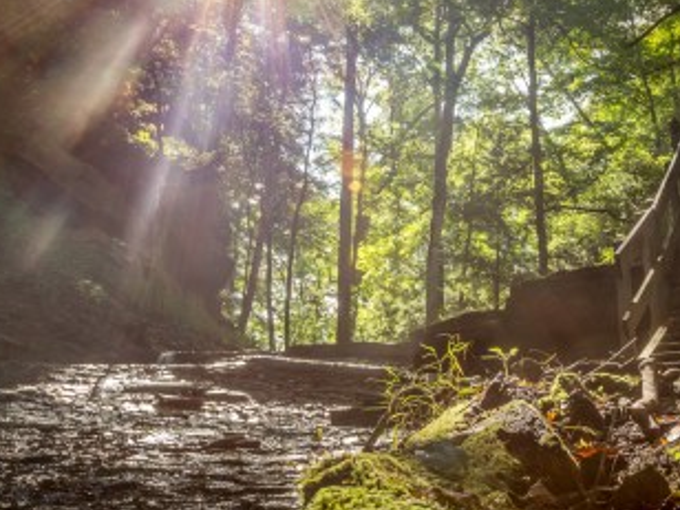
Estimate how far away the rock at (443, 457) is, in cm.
305.3
